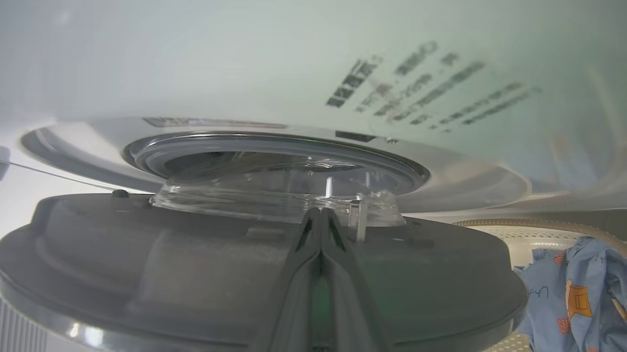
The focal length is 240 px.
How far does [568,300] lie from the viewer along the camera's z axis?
288 millimetres

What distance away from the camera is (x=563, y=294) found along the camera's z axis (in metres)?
0.30

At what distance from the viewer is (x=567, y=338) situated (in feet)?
0.89

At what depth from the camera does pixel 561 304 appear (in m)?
0.29

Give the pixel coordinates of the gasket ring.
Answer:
(220,142)
